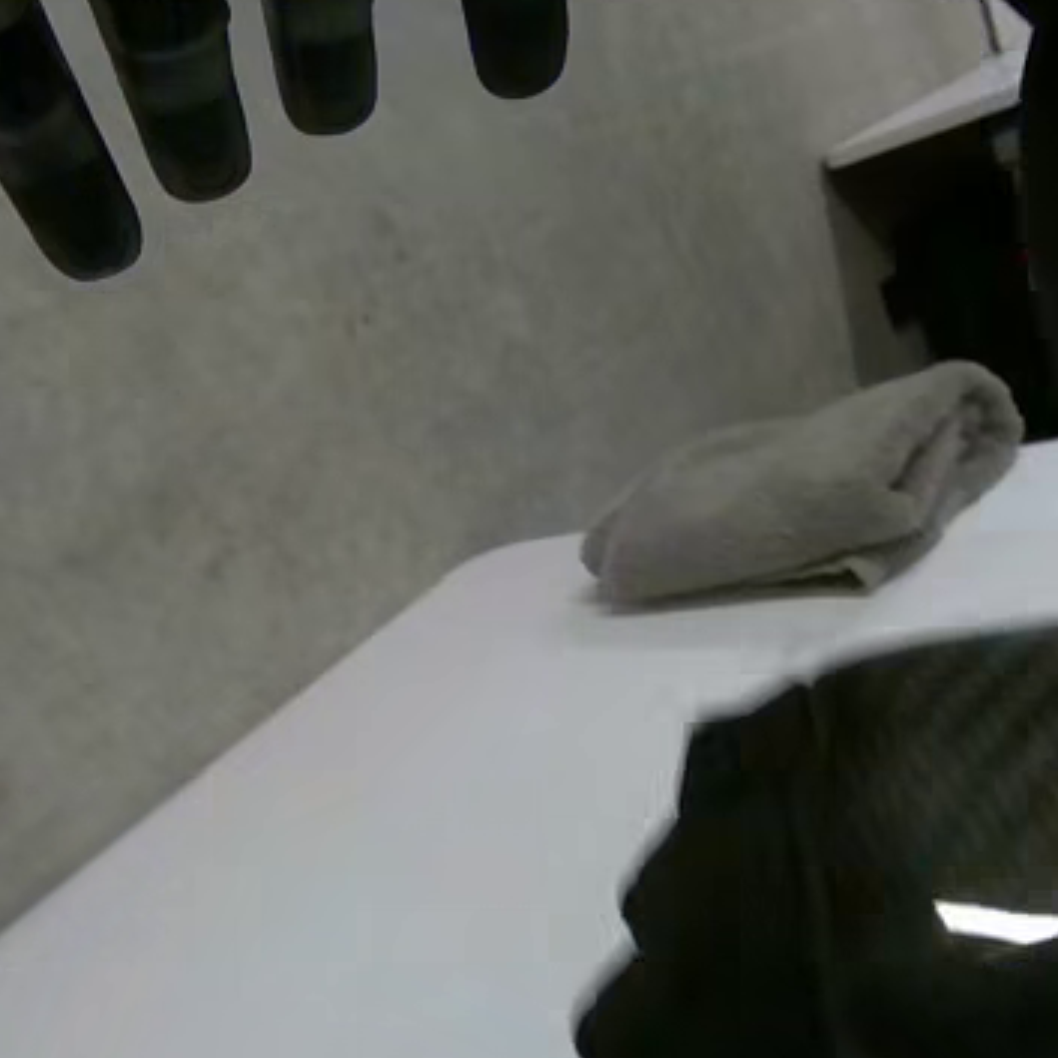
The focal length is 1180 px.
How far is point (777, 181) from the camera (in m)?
1.559
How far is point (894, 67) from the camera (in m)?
1.985
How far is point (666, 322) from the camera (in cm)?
128.9
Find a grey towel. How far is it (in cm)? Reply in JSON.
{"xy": [804, 490], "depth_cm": 60.1}
